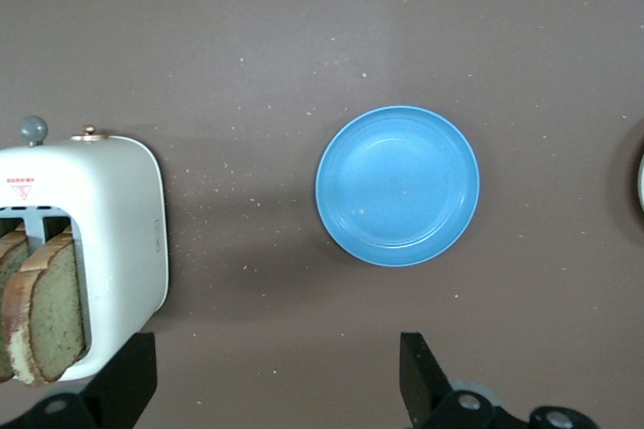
If the robot picked up the white toaster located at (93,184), would it need to carry it left or right to reach the blue plate located at (398,179)? -> Right.
So the gripper's too far from the blue plate located at (398,179) — which way should it move in the image, up or down? -> Up.
Would a 30cm advance of the gripper push its fingertips past the spot where they're even with the white toaster? True or false? -> True.
Would the fingertips undershoot the blue plate located at (398,179) if the gripper advanced 81cm? True or false? -> False.
